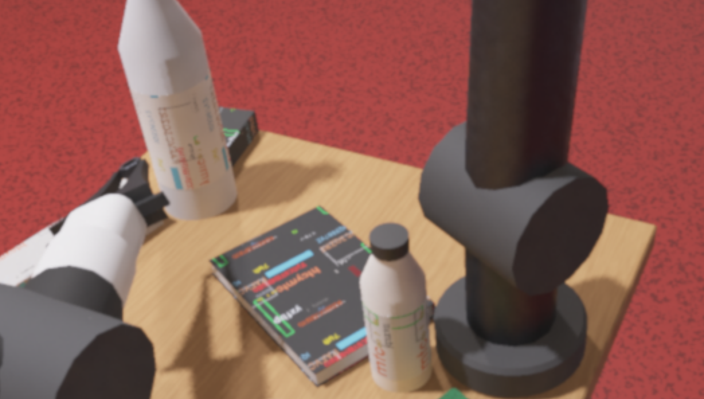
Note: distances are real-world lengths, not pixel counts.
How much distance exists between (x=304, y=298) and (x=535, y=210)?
11.03 inches

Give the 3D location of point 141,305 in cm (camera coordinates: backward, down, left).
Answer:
(-86.9, 9.9, 19.4)

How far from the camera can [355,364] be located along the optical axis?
0.783 m

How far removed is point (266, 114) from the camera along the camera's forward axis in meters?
2.335

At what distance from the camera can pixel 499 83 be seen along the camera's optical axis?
0.597 m

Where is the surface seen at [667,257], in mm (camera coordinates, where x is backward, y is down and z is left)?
(-1782, 115, -626)

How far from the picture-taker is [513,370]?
71.6cm

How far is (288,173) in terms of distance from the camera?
1011mm

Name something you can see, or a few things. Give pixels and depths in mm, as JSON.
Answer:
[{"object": "bottle", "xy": [171, 83], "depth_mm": 864}, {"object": "book", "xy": [305, 290], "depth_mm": 836}]

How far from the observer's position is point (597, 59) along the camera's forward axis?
2401 millimetres

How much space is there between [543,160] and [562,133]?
0.022 metres

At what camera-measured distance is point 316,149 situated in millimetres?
1043

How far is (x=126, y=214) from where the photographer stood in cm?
68.7
